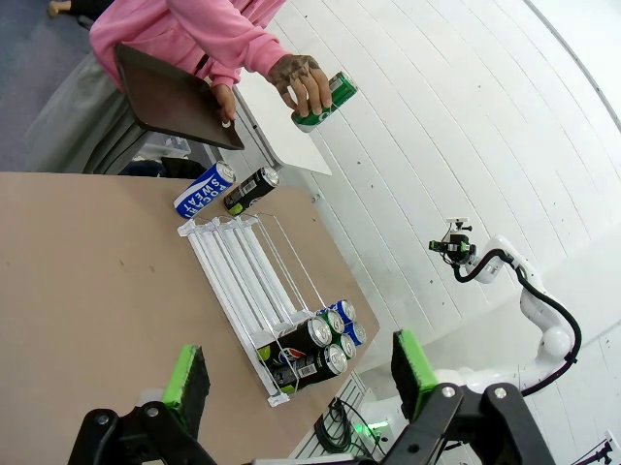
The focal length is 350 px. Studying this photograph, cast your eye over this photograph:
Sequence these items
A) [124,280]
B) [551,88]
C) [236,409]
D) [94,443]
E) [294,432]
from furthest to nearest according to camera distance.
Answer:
1. [551,88]
2. [294,432]
3. [236,409]
4. [124,280]
5. [94,443]

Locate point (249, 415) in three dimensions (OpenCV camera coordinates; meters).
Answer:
(-0.099, 0.307, 0.539)

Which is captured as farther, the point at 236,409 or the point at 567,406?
the point at 567,406

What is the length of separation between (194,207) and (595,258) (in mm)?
2063

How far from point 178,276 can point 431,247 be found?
78.2cm

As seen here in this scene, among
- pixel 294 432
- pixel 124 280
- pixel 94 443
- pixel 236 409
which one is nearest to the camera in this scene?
pixel 94 443

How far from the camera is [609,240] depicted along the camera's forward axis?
4.864 feet

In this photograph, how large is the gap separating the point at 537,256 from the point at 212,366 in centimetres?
187.8

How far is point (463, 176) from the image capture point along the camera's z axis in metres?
1.917

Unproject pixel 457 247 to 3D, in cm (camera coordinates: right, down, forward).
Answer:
(45.9, 3.8, 101.2)

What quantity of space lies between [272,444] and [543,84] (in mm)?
2287

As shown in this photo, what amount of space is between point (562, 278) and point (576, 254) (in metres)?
0.166

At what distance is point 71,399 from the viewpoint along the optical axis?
1.042 ft

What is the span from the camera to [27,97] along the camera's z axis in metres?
1.295

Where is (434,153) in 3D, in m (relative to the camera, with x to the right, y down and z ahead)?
(0.760, -0.492, 1.983)

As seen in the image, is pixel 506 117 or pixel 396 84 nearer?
pixel 506 117

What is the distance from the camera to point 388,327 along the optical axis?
6.981 feet

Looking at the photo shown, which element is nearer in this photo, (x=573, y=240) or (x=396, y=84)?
(x=573, y=240)

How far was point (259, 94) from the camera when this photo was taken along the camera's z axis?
1.503m

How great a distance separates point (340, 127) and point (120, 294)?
1970 millimetres

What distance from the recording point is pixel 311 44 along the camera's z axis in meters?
2.279

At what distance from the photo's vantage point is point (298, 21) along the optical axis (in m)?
2.318

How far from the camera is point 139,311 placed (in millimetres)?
475
